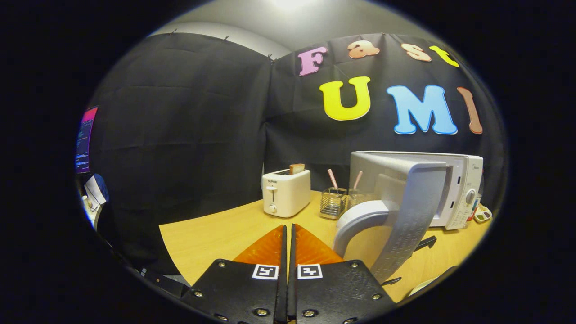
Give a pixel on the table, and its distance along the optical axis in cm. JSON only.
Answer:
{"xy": [212, 233], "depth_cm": 35.6}

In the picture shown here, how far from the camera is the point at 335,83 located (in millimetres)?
716

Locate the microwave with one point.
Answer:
(455,189)

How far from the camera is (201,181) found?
69.4 centimetres

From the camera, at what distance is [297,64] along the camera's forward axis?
0.863 meters

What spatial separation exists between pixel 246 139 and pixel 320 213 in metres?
0.697

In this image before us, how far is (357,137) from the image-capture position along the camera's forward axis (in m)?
0.690

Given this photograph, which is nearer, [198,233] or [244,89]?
[198,233]

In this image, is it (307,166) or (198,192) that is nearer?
(198,192)

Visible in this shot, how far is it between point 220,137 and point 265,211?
56.0 cm

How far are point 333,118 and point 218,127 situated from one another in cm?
65.7

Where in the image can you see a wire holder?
[333,202]

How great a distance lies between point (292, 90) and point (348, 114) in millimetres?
460

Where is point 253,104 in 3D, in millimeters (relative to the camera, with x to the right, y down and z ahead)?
(-267, -506, 918)

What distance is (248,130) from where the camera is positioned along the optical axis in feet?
2.990

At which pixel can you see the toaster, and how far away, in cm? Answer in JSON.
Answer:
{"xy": [285, 192], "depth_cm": 47.1}

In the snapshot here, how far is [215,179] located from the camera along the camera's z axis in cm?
76.4

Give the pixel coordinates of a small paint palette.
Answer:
(483, 213)

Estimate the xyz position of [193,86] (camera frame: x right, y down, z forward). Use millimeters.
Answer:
(-553, -525, 558)

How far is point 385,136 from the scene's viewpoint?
59.7 cm

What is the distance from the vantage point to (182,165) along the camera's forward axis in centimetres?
60.5
